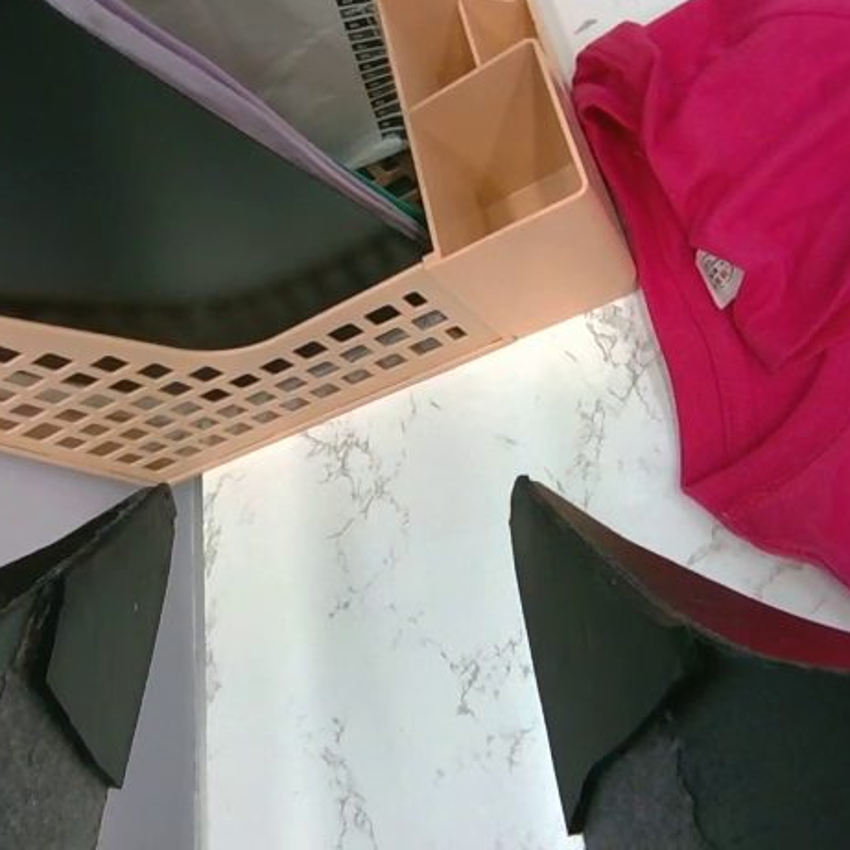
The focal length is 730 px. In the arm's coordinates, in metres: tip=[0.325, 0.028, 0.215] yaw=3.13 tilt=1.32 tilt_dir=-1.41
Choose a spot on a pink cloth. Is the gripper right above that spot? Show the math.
Pink cloth: at (756, 120)
Going straight down, the gripper lands at: (616, 602)
Error right in the image ≈ 0.094 m
Error up in the image ≈ 0.186 m
Image right, in the arm's axes = (cos(yaw), sin(yaw)) = (cos(3.13), sin(3.13)) = (-1.000, 0.012)
Image up, in the arm's axes = (-sin(yaw), cos(yaw)) = (-0.012, -1.000)
Move = error right × image right + error up × image up = 0.094 × (-1.000, 0.012) + 0.186 × (-0.012, -1.000) = (-0.096, -0.185) m
Target = tip + move = (0.325, 0.028) + (-0.096, -0.185) = (0.229, -0.157) m
Distance to move = √((-0.096)² + (-0.185)²) = 0.208 m
Lined up (within 0.02 m)? 0.208 ≥ 0.02, so no
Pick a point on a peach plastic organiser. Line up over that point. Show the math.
Peach plastic organiser: at (531, 255)
Going straight down, the gripper lands at: (616, 602)
Error right in the image ≈ 0.004 m
Error up in the image ≈ 0.130 m
Image right, in the arm's axes = (cos(yaw), sin(yaw)) = (cos(3.13), sin(3.13)) = (-1.000, 0.012)
Image up, in the arm's axes = (-sin(yaw), cos(yaw)) = (-0.012, -1.000)
Move = error right × image right + error up × image up = 0.004 × (-1.000, 0.012) + 0.130 × (-0.012, -1.000) = (-0.006, -0.130) m
Target = tip + move = (0.325, 0.028) + (-0.006, -0.130) = (0.319, -0.102) m
Distance to move = √((-0.006)² + (-0.130)²) = 0.130 m
Lined up already (within 0.02 m)? 0.130 ≥ 0.02, so no
